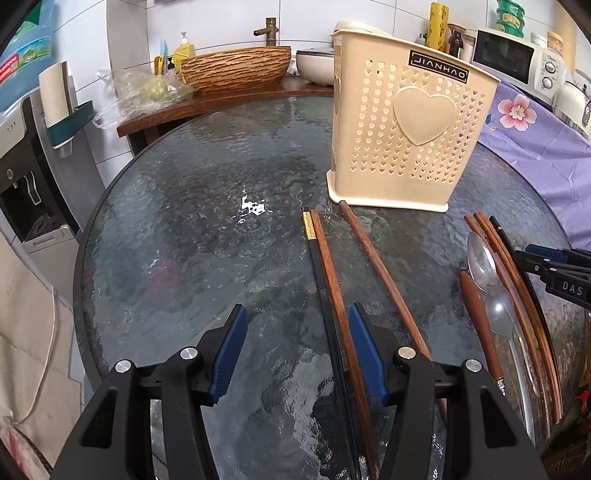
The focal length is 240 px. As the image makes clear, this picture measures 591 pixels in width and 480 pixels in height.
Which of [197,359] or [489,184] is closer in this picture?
[197,359]

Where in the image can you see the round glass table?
(207,234)

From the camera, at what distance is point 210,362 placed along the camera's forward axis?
7.1cm

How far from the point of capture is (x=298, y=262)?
17.5 cm

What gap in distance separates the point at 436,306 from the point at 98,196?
0.98 meters

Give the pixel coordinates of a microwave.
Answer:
(512, 58)

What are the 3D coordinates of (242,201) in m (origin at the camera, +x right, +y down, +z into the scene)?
(-0.052, -0.038, 0.227)

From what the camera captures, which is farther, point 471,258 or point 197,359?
point 471,258

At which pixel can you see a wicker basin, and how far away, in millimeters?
(236, 67), 536 millimeters

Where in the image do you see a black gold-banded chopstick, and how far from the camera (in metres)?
(319, 272), 0.168 metres

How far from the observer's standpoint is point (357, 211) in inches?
8.49

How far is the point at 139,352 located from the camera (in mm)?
121

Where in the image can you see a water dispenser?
[26,179]

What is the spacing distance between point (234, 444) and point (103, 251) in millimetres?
209

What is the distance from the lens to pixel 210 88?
0.59 m

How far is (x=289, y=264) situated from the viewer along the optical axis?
17.4 centimetres

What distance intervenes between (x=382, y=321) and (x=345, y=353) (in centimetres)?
3.3

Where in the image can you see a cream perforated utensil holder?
(408,122)

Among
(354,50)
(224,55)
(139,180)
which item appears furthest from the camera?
(224,55)

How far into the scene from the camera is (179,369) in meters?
0.06

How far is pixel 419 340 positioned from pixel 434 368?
69 millimetres

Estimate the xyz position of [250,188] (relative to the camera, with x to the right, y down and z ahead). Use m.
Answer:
(-0.047, -0.054, 0.242)

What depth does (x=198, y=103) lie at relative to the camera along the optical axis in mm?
555
